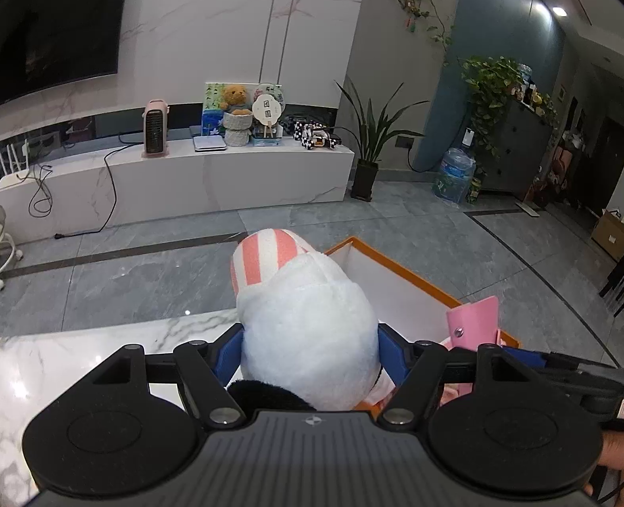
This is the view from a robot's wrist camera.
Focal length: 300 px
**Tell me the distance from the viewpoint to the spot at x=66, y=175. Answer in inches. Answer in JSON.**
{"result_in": 36.2}

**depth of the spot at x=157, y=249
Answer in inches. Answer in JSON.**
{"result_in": 43.9}

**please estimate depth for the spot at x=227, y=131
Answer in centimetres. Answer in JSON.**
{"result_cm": 131.0}

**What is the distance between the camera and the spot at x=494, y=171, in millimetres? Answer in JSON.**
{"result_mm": 2125}

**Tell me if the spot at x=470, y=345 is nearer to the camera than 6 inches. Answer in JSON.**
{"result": false}

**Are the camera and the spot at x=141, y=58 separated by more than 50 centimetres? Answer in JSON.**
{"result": true}

